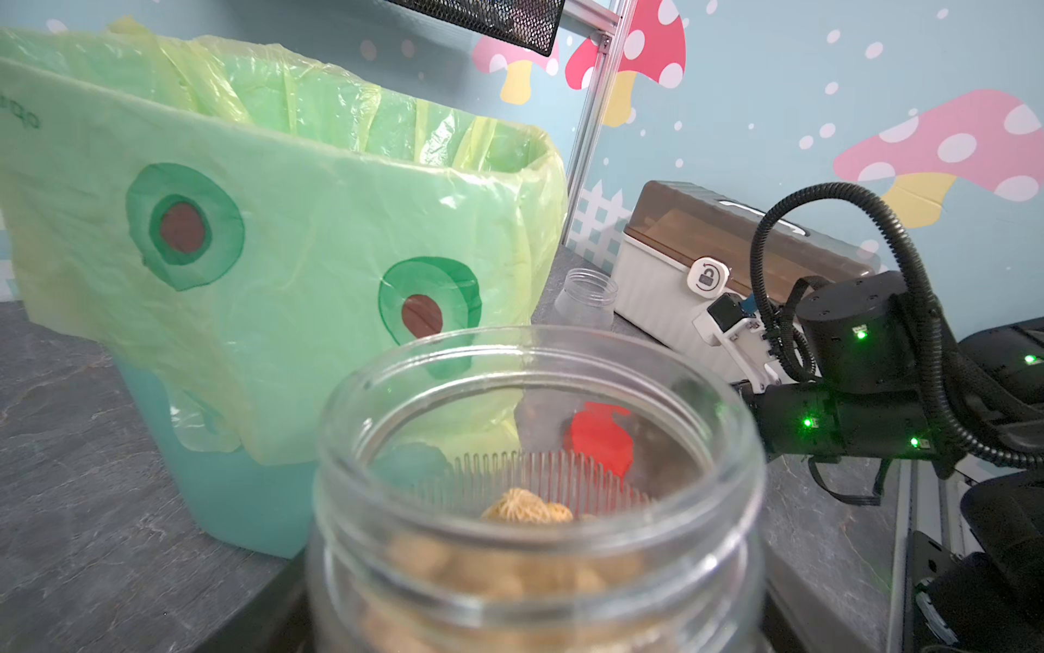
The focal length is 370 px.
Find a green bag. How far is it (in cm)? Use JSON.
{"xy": [259, 216], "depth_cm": 10.9}
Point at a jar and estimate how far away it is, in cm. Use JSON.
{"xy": [585, 300], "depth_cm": 41.2}
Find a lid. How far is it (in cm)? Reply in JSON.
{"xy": [687, 221], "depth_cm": 55.1}
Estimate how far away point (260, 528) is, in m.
0.219
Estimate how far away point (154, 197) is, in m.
0.108
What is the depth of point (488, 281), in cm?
14.0
